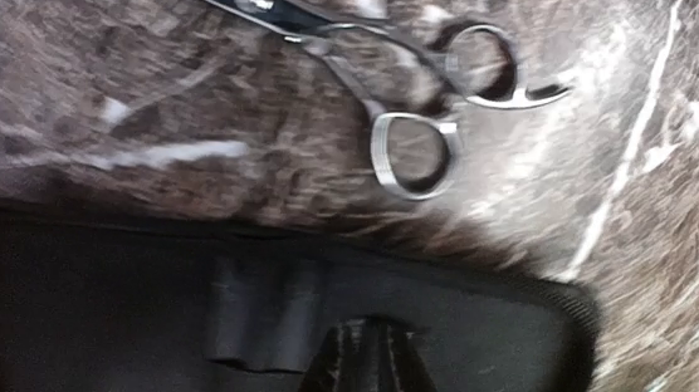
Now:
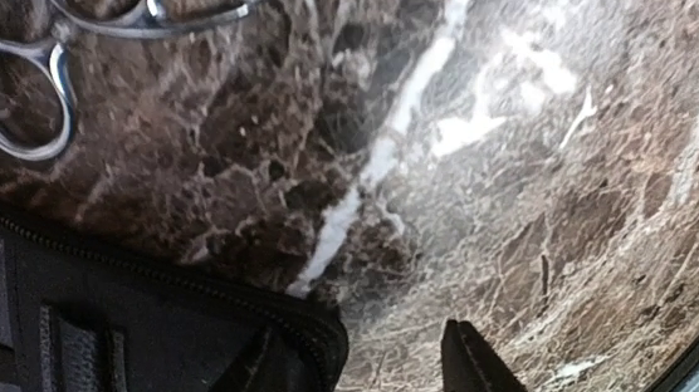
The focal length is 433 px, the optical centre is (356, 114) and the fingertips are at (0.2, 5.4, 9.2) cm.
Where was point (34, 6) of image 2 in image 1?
[414, 86]
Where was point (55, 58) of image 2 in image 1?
[447, 124]
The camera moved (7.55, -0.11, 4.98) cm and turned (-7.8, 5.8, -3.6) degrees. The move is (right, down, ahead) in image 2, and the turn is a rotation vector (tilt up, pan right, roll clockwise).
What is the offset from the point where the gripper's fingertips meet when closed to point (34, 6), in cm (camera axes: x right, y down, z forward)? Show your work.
Match in image 1: (414, 86)
Lens distortion: too large to triangulate
Depth ~ 7.3 cm
Right of the camera ~ -7.0 cm
Down from the camera ~ -2.3 cm
From the fingertips = (right, down, depth) - fingertips = (-7.0, -2.3, 7.3) - (0.2, 5.4, 9.2) = (-7.2, -7.7, -1.9) cm
Between the fingers? no
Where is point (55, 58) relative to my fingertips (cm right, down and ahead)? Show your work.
Match in image 1: (447, 124)
Lens distortion: too large to triangulate
Depth ~ 7.7 cm
Right of the camera ~ -6.5 cm
Down from the camera ~ -1.2 cm
From the fingertips = (right, down, depth) - fingertips = (-6.5, -1.2, 7.7) - (0.2, 5.4, 9.2) = (-6.7, -6.6, -1.5) cm
Between the fingers? no
